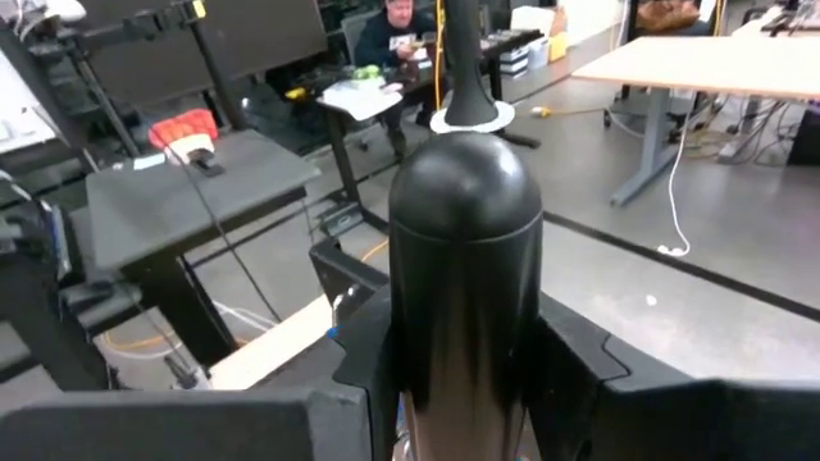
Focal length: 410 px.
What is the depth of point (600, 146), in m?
2.895
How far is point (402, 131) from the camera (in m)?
3.410
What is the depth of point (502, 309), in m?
0.075
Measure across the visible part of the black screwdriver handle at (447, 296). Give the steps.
True span: about 2.8 cm
Opposite edges: (392, 296), (538, 296)
Span in pixels = 538 - 392 = 146 px
